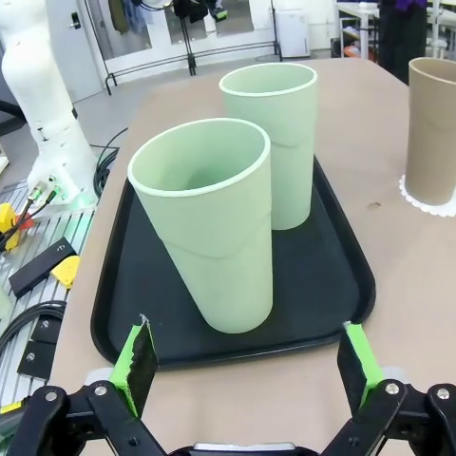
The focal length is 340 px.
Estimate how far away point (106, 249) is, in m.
0.364
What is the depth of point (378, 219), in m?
0.359
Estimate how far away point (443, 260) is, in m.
0.306
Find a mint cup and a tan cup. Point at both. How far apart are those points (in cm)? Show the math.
Mint cup: pixel (199, 176), depth ≈ 24.5 cm
Tan cup: pixel (448, 90), depth ≈ 25.6 cm
Gap in the image plane ≈ 23.9 cm
Depth gap = 25.6 - 24.5 = 1.1 cm
Total distance = √(gap in the image plane² + depth gap²) = √(23.9² + 1.1²) = 23.9 cm
